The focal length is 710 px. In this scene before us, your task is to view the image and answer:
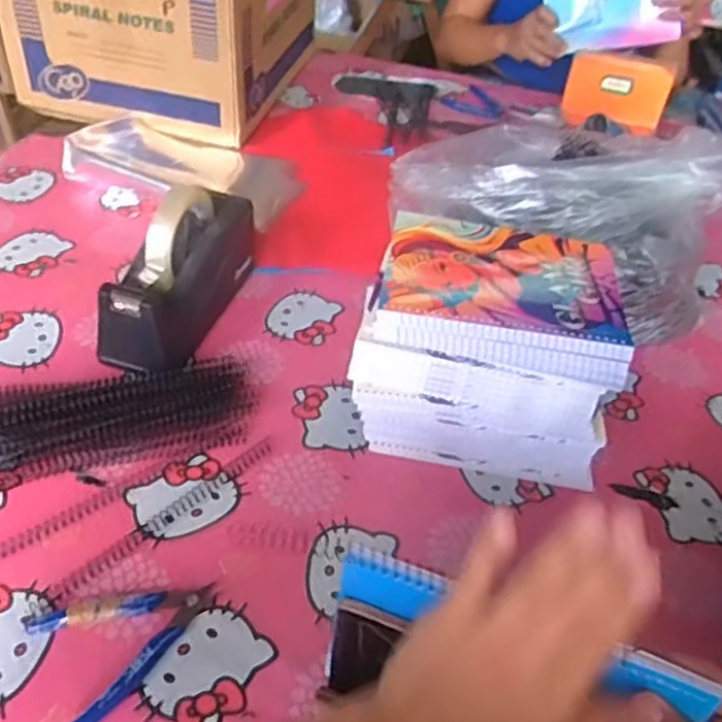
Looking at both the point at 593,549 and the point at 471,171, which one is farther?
the point at 471,171

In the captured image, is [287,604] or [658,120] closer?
[287,604]

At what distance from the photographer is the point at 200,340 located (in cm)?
70.2

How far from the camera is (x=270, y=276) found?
31.57 inches

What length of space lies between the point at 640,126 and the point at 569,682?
1.087m

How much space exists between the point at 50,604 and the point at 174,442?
0.159m

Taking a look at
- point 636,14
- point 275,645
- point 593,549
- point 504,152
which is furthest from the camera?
point 636,14

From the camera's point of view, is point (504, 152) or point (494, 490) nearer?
point (494, 490)

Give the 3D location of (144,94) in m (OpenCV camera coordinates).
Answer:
(-0.310, -0.382, 1.007)

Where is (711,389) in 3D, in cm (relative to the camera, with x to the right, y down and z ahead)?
(36.8, 3.0, 74.6)

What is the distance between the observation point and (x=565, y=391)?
1.849ft

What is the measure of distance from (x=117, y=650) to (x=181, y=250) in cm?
36.1

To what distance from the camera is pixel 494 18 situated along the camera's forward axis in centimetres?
134.1

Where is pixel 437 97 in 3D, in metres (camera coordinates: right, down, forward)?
(0.134, -0.461, 1.228)

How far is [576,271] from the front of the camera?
61.2cm

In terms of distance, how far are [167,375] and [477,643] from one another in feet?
1.346

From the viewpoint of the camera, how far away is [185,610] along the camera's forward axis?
20.01 inches

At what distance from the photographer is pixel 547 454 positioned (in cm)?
61.3

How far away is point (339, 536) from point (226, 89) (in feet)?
2.160

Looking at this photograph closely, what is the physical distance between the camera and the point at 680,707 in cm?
36.0

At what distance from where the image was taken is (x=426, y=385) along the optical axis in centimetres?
58.0

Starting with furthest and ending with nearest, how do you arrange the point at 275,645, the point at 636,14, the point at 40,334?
1. the point at 636,14
2. the point at 40,334
3. the point at 275,645

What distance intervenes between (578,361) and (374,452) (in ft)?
0.648
